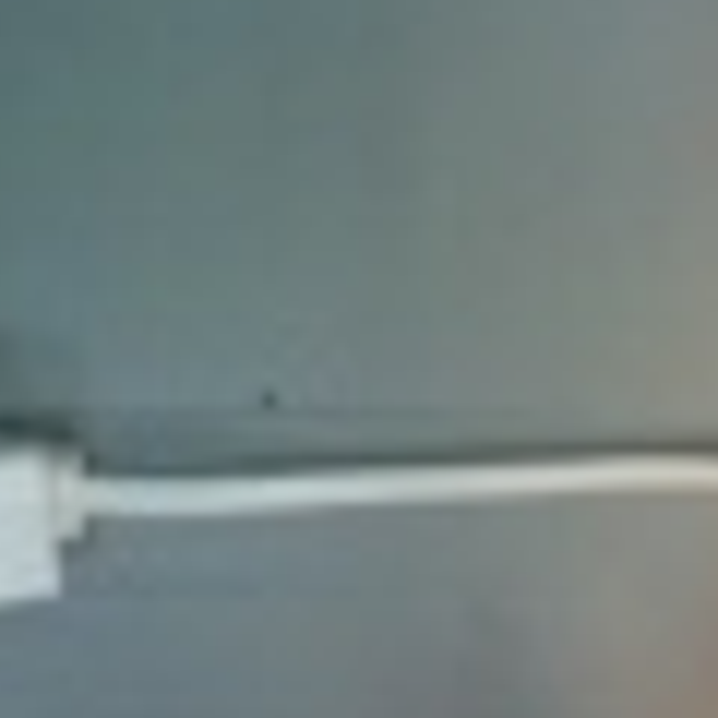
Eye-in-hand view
Query: Are the camera and pixel (197,484) separated by more than 82 cm? (yes/no)
Result: no
Query: Where along the depth axis is pixel (341,341), counting from the camera in cm? Just the number.
Result: 34.3
Query: How far is pixel (101,448) from where the picture was taken in cm? Just the number.
Result: 35.1
Query: In the actual world, pixel (185,113) is how far from pixel (436,472) in cm? Just the number.
Result: 8.6
Query: I'm wondering how far pixel (101,448) is from pixel (341,341). Measure in cm. Just the number.
Result: 5.1
Query: Camera distance of pixel (185,113) in cm? Just the number.
Result: 32.5
